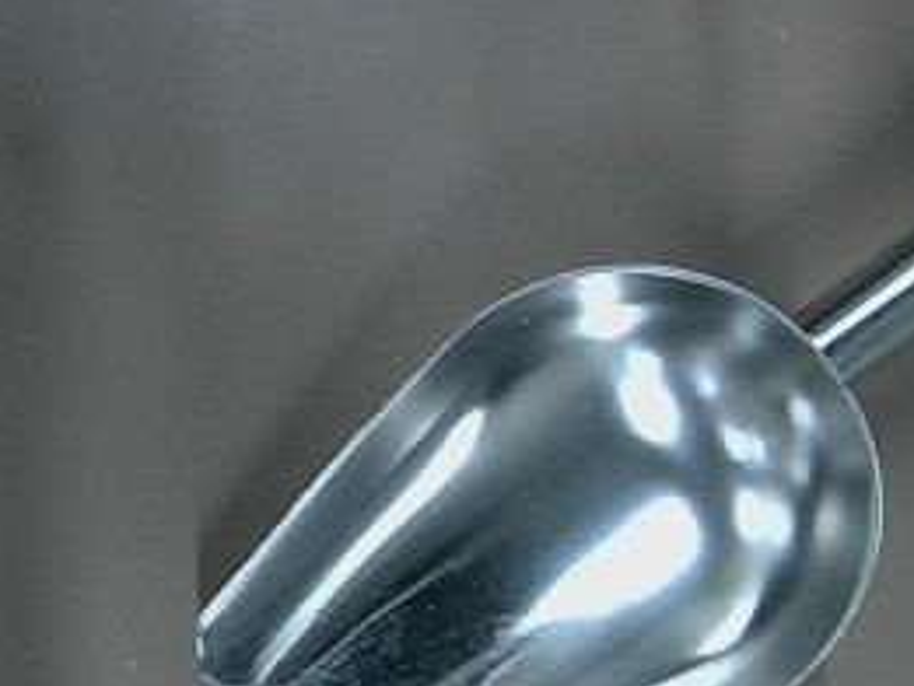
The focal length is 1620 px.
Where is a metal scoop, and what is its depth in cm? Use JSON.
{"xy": [572, 561], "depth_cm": 34.2}
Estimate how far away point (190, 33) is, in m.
0.367
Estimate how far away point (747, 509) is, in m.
0.336
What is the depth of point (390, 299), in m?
0.364
